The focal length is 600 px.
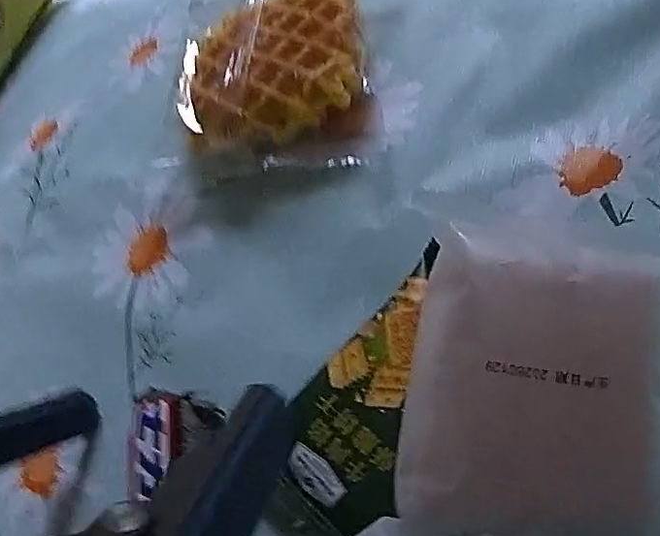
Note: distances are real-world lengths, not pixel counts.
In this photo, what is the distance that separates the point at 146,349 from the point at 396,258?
0.108 metres

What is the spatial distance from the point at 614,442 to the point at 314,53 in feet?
0.608

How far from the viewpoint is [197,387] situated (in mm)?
215

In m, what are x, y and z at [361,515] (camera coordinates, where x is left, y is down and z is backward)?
(-0.006, 0.074, -0.168)

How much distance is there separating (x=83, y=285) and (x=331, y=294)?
124mm

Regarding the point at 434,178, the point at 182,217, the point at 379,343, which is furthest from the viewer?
the point at 182,217

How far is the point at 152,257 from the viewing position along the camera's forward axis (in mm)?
249

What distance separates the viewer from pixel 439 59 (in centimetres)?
23.9

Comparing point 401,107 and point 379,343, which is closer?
point 379,343

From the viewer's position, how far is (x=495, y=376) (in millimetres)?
140

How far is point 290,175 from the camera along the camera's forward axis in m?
0.239

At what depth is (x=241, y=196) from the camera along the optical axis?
0.801 feet

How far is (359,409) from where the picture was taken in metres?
0.180

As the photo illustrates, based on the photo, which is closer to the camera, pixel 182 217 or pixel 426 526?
pixel 426 526

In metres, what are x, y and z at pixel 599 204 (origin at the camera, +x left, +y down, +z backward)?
(-0.091, -0.022, -0.188)

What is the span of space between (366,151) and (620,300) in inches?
4.84

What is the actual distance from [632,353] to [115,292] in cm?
20.6

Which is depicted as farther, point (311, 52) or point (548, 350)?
point (311, 52)

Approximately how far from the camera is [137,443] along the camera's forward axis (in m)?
0.197

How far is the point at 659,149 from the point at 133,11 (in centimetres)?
32.4

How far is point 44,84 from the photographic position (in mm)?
352

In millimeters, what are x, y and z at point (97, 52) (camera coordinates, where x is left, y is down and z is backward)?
(155, -131, -343)

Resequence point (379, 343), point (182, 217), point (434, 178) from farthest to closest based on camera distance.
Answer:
1. point (182, 217)
2. point (434, 178)
3. point (379, 343)
